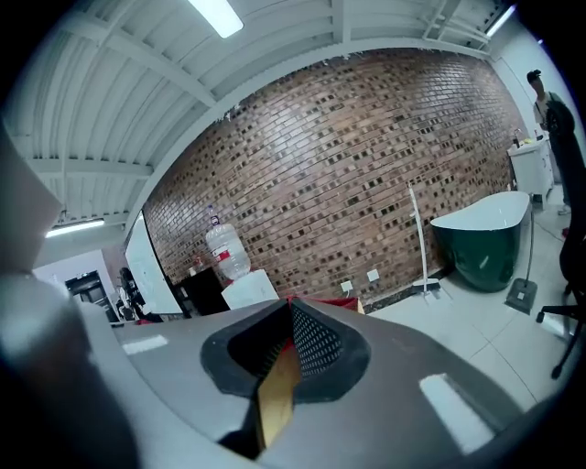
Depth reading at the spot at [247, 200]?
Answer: 1.21 m
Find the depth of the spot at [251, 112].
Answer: 1.06 m
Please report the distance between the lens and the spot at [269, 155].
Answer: 1.10 m
